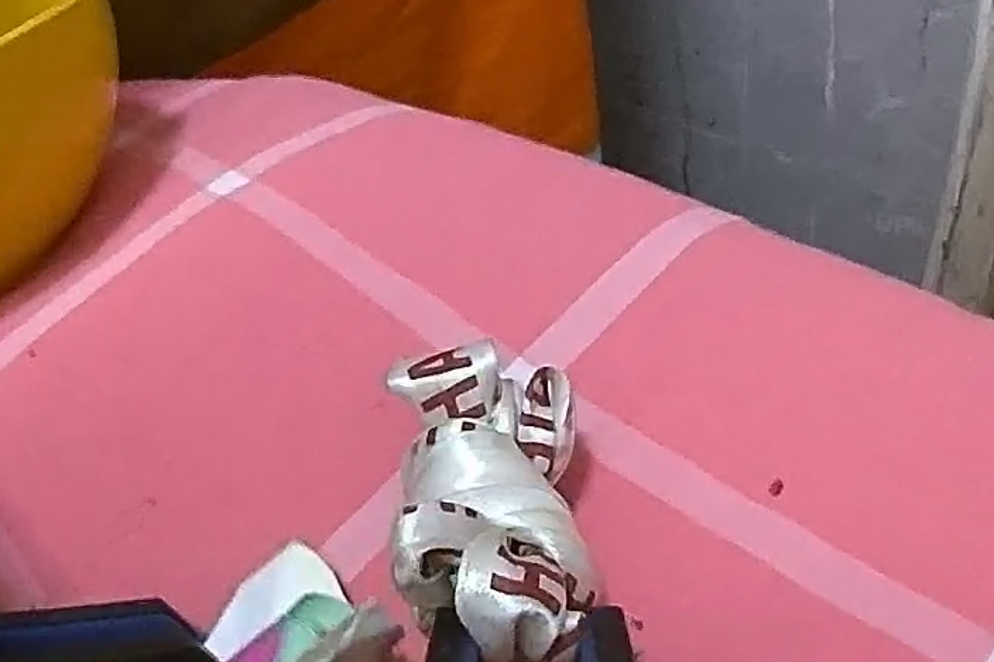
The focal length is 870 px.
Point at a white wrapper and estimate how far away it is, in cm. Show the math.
Pixel: (489, 545)
Edges: (395, 525), (564, 501)
Span in pixels = sqrt((564 - 395)^2 + (525 - 501)^2) = 171 px
Real span ≈ 2.5 cm
Distance = focal length * real span / span in pixels = 870 * 2.5 / 171 = 12.7 cm
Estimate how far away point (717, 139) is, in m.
0.611
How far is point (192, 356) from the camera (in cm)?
18.0
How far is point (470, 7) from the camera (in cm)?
38.5
